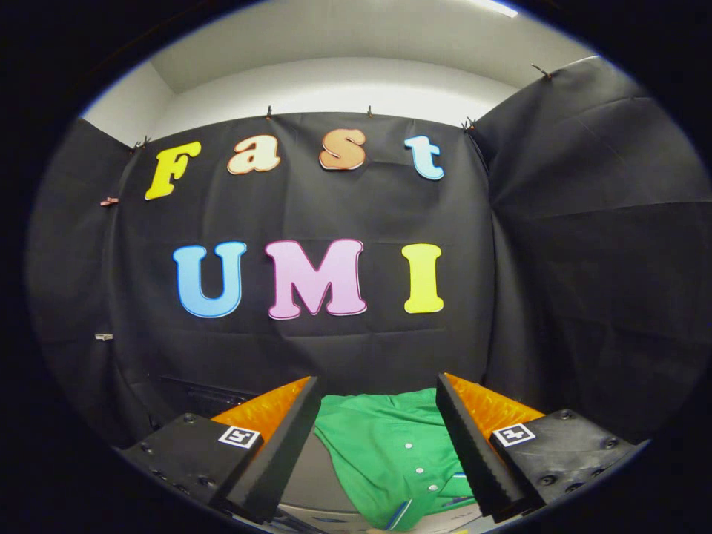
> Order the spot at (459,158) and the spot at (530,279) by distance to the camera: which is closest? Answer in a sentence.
I'd say the spot at (530,279).
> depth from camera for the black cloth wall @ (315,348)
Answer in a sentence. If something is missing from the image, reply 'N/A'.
Its depth is about 82 centimetres.
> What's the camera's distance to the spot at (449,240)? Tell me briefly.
About 93 centimetres.
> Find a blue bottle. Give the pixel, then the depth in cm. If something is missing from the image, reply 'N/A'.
N/A
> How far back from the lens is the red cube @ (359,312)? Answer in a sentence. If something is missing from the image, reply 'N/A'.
N/A
